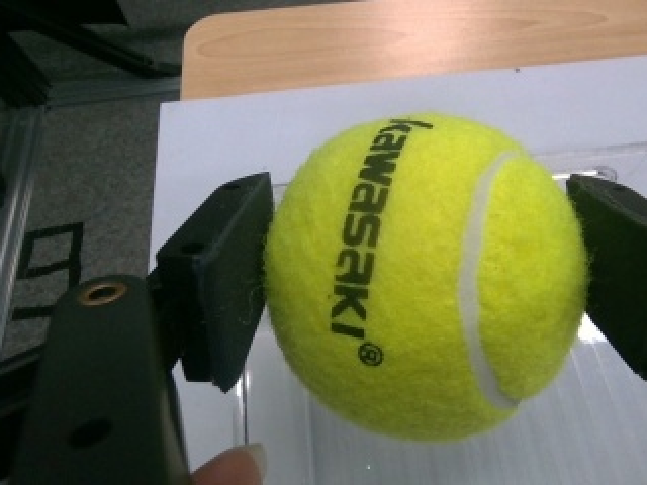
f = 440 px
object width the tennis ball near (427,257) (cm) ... 6.6
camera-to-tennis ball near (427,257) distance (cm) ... 7.7
